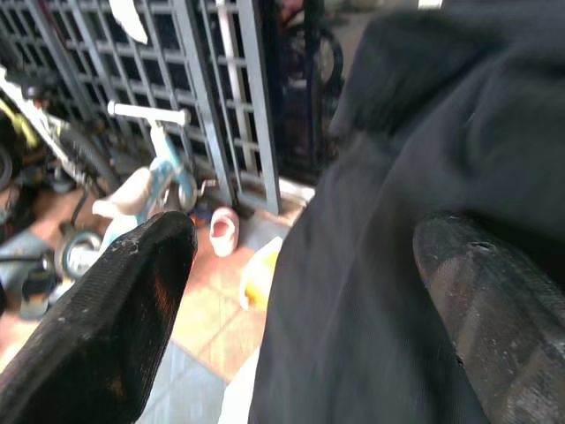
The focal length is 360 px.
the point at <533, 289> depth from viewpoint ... 6 centimeters
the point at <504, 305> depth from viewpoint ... 7 centimeters
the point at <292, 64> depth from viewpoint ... 100 centimeters
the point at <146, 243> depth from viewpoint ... 8 centimeters
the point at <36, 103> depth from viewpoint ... 116 centimeters
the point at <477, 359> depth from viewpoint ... 7 centimeters
